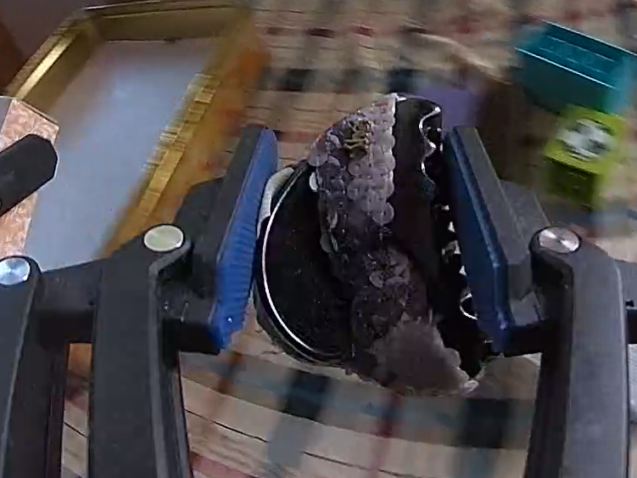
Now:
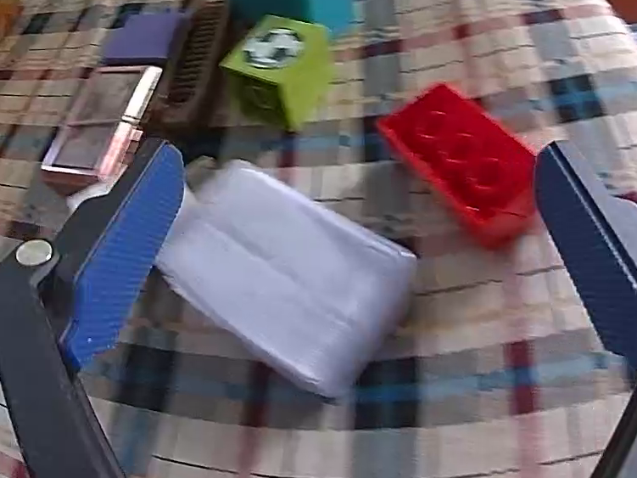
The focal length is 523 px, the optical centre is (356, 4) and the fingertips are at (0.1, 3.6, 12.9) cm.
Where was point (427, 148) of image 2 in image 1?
out of view
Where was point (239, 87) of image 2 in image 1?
[553, 171]
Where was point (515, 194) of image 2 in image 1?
out of view
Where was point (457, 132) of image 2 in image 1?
out of view
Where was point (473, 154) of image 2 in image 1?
out of view
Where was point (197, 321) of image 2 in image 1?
[526, 372]
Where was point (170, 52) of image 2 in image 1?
[476, 131]
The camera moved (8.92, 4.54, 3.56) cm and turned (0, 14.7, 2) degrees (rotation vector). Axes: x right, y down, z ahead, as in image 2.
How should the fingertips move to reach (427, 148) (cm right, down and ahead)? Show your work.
In image 1: out of view, so can't triangulate
Depth ≈ 18.2 cm
Right of the camera ≈ 2.5 cm
Down from the camera ≈ 5.2 cm
From the fingertips = (right, down, depth) - fingertips = (2.5, 5.2, 18.2) - (0.1, 3.6, 12.9) = (2.4, 1.6, 5.3) cm
Would the fingertips close on that exact spot? no
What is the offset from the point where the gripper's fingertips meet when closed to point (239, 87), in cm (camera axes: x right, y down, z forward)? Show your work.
In image 1: (553, 171)
Lens distortion: too large to triangulate
Depth ≈ 22.4 cm
Right of the camera = (x - centre x) × depth / focal length = (239 - 356) × 22.4 / 523 = -5.0 cm
Down from the camera = (y - centre y) × depth / focal length = (87 - 4) × 22.4 / 523 = 3.6 cm
From the fingertips = (right, down, depth) - fingertips = (-5.0, 3.6, 22.4) - (0.1, 3.6, 12.9) = (-5.1, 0.0, 9.5) cm
Would the fingertips close on that exact spot? no
